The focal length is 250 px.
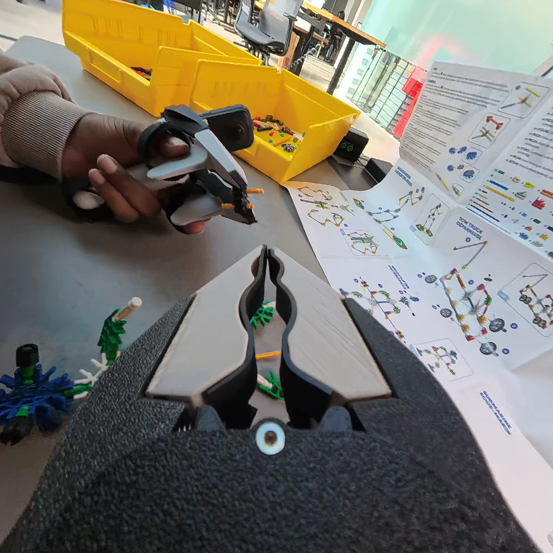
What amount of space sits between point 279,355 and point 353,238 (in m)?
0.247

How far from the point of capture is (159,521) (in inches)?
1.60

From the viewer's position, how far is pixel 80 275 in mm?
208

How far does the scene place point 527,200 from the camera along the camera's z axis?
11.61 inches

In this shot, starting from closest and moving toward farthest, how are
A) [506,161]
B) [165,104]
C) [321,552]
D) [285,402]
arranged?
[321,552] < [285,402] < [506,161] < [165,104]

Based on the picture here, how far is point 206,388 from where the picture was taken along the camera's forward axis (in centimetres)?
6.5

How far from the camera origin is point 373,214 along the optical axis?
1.557 ft

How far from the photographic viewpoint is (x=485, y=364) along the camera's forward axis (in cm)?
30.8

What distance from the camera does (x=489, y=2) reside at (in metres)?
3.240

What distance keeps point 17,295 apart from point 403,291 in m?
0.406

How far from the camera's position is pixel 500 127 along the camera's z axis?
31.5cm

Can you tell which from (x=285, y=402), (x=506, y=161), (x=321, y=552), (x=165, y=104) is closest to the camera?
(x=321, y=552)

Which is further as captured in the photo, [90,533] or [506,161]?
[506,161]

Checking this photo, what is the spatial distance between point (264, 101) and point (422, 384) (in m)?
0.673

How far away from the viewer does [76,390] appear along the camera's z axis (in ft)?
0.476

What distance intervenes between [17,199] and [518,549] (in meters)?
0.362

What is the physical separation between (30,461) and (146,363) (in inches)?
5.34

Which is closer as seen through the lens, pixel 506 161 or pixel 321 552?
pixel 321 552

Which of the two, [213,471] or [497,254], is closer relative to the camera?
[213,471]

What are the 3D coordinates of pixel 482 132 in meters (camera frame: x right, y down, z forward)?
(0.262, -0.183, 0.331)

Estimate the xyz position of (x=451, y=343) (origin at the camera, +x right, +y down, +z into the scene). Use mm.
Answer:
(215, 84, 318)

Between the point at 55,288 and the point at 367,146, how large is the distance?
4031mm

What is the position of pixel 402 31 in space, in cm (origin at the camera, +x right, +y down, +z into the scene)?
(209.7, -407.3, 428.6)
